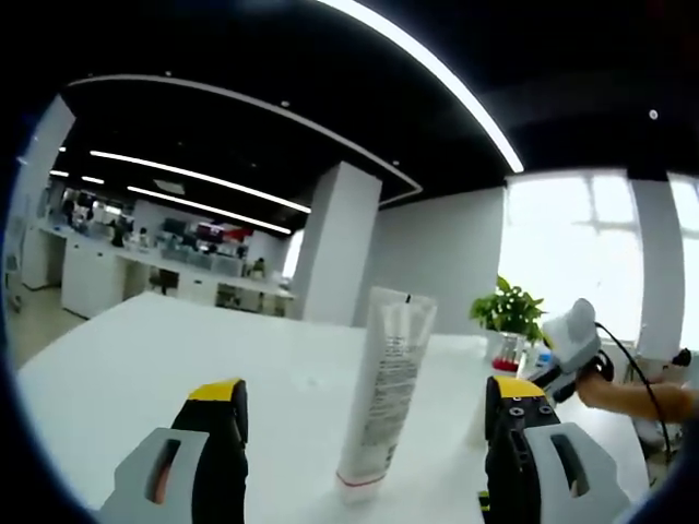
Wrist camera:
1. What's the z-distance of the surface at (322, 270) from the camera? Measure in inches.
110.1 in
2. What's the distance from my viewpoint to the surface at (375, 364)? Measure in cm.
13.2 cm
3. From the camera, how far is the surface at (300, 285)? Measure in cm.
287.4 cm
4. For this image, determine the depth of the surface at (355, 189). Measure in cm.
298.7 cm
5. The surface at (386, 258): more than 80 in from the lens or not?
yes
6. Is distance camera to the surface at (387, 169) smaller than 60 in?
no
